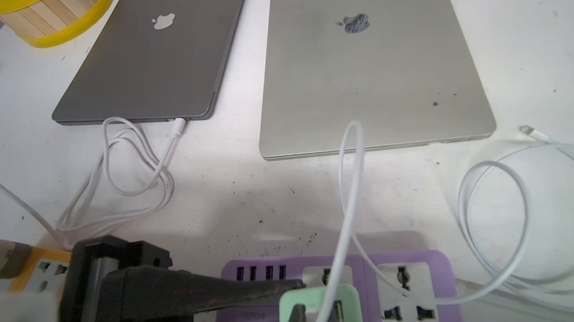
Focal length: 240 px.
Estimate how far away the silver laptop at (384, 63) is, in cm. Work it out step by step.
Actual span ~ 21.5 cm
Opposite edges: (266, 63), (473, 63)
Apparent span = 473 - 266 = 207 px
Distance from the camera = focal length * actual span / apparent span = 240 * 21.5 / 207 = 24.9 cm
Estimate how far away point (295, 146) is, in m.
0.232
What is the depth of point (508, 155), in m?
0.206
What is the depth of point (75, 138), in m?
0.296
